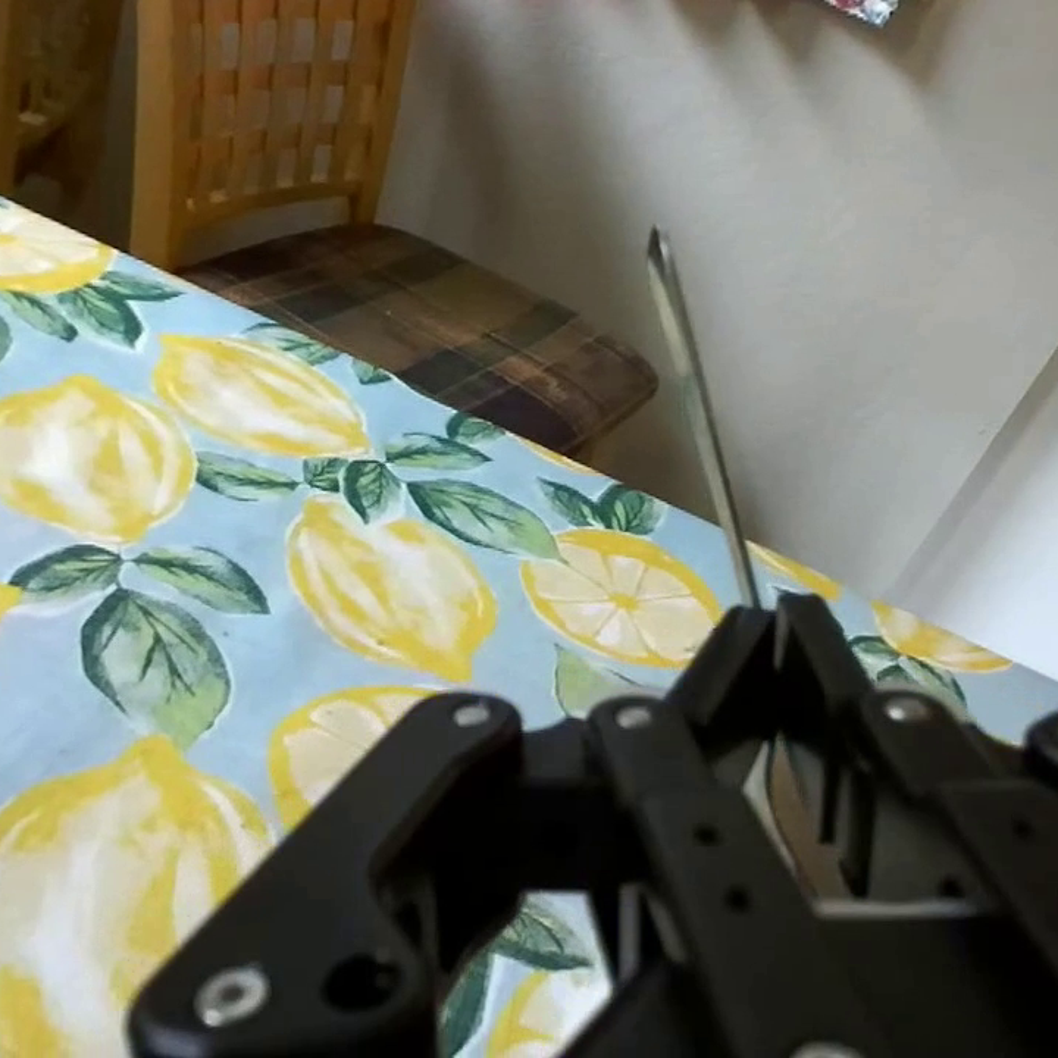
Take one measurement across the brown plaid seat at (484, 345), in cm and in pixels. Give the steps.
Real size ≈ 44.4 cm
Edge pixels: (269, 242), (628, 414)
Size in the image = √((628 - 269)² + (414 - 242)²) = 398 px
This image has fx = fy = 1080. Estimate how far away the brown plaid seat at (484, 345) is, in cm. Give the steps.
Distance from the camera = focal length · real size / size in the image = 1080 · 44.4 / 398 = 120.5 cm
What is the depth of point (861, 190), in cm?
126.6
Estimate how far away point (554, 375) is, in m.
1.17
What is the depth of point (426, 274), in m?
1.28
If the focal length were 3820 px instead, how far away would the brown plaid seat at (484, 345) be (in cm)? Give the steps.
Distance from the camera = focal length · real size / size in the image = 3820 · 44.4 / 398 = 426.2 cm
